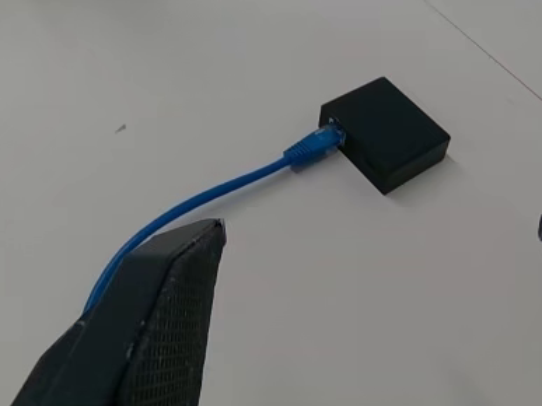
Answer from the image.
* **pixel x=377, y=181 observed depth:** 27.4 cm
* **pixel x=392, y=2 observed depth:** 37.2 cm
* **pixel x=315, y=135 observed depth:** 27.8 cm
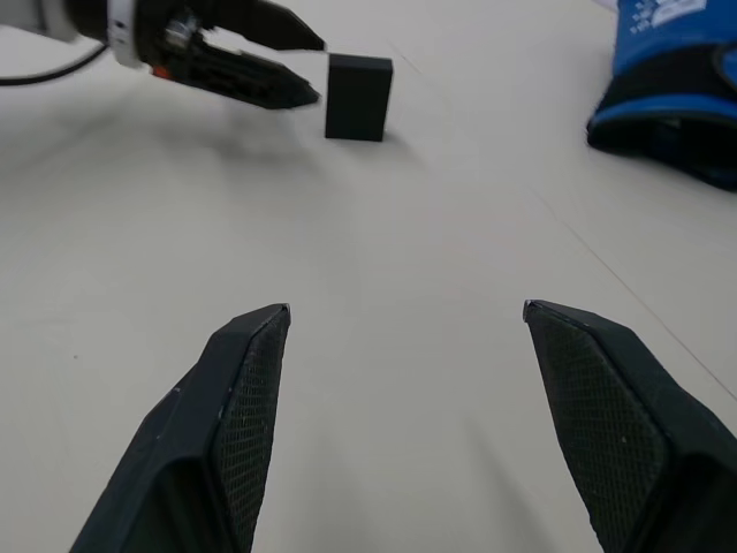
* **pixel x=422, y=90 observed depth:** 40.8 cm
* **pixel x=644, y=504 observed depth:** 6.2 cm
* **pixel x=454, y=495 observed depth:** 16.4 cm
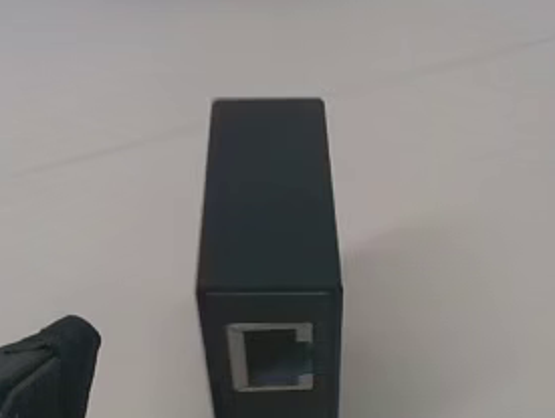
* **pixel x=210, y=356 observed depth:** 11.1 cm
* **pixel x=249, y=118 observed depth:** 13.9 cm
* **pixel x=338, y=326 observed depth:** 10.9 cm
